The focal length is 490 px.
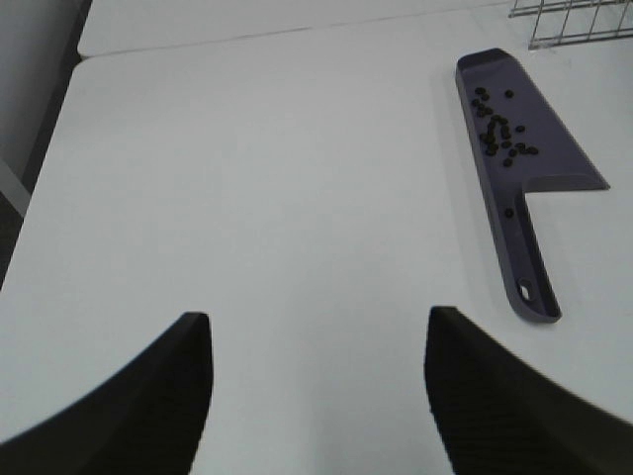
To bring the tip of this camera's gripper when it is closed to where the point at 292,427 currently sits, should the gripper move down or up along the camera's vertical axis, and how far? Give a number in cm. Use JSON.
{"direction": "down", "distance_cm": 11.7}

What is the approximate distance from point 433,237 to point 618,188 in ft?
0.605

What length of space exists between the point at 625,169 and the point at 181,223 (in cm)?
43.1

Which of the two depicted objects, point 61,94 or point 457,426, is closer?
point 457,426

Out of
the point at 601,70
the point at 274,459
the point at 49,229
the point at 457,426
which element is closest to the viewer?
the point at 457,426

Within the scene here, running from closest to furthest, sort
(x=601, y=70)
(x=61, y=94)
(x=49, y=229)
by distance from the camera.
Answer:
(x=49, y=229) < (x=601, y=70) < (x=61, y=94)

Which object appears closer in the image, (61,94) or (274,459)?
(274,459)

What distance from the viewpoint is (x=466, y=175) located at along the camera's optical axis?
1.585 feet

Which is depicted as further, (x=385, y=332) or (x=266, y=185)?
(x=266, y=185)

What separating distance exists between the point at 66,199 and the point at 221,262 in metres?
0.189

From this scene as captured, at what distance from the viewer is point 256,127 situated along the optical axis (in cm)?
55.1

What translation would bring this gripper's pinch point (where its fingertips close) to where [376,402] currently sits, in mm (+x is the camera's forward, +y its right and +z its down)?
(229, 44, 101)

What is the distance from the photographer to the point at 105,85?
0.620 meters

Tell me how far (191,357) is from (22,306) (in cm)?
40.0

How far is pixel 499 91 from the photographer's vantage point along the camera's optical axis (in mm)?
559

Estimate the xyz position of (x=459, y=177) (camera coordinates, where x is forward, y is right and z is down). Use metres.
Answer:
(0.483, 0.143, -0.038)

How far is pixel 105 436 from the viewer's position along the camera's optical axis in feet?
0.224

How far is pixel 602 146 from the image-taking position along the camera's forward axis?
1.627 ft

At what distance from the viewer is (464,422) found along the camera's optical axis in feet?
0.317

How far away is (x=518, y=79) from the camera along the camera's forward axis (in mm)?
568

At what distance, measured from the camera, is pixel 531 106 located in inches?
21.17

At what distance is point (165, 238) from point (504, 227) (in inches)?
12.21

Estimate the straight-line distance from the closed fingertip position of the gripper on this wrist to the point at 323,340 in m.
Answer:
0.271

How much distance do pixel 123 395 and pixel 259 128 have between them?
1.601ft

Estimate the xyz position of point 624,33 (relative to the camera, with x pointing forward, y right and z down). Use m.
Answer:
(0.614, 0.386, -0.228)

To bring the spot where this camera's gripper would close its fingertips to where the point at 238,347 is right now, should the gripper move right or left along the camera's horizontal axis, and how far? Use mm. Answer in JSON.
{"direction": "left", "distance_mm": 60}

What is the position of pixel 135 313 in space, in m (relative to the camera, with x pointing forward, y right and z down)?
(0.414, -0.151, 0.082)
